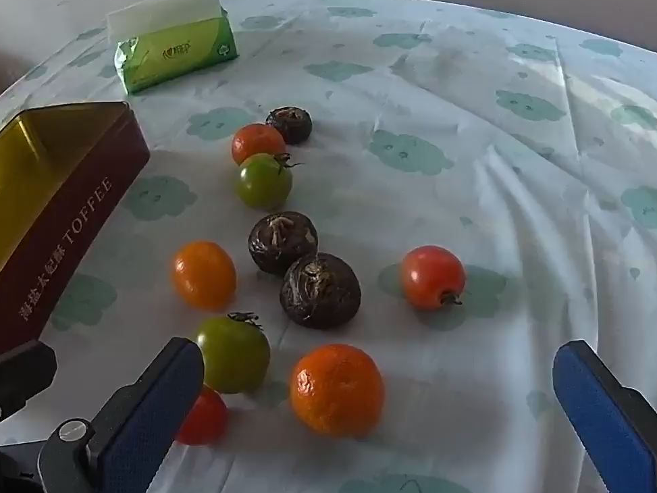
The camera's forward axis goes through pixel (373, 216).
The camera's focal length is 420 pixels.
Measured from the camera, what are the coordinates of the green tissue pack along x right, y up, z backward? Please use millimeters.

-206, 199, -373

